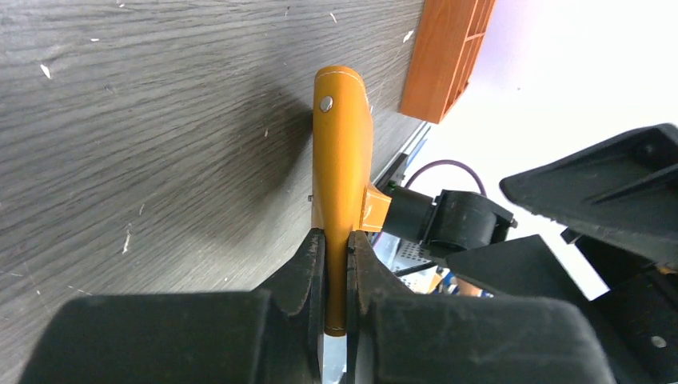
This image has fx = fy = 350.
When you look at this photo, can you tell me which of the two, the surface at [332, 291] or the surface at [656, 362], is positioned farther away from the camera that took it?
The surface at [656, 362].
I'd like the distance from the camera to the surface at [433, 218].
About 40.3 cm.
I'd like the distance from the camera to the surface at [223, 257].
About 16.9 cm.
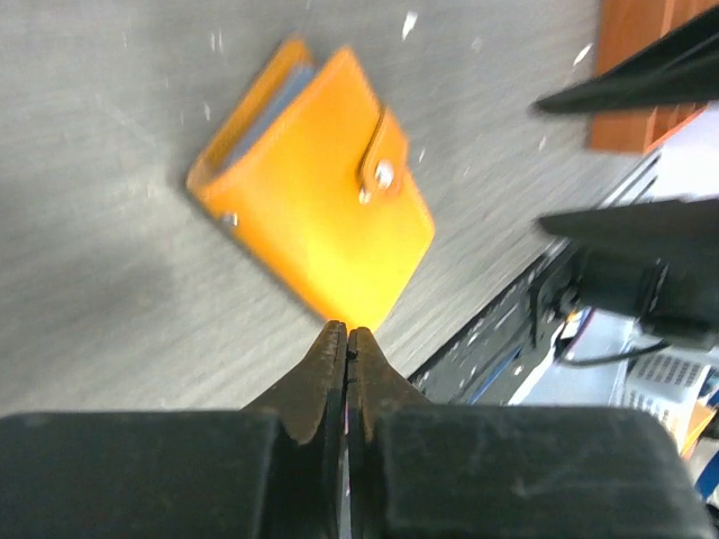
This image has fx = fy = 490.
When you look at this photo, can you tell me which of the two, the surface at [298, 65] or the surface at [529, 512], is positioned farther away from the camera that took it?
The surface at [298, 65].
I'd like the distance from the camera to the surface at [648, 305].
About 42.4 cm.
I'd like the distance from the camera to the surface at [346, 116].
About 18.2 cm.
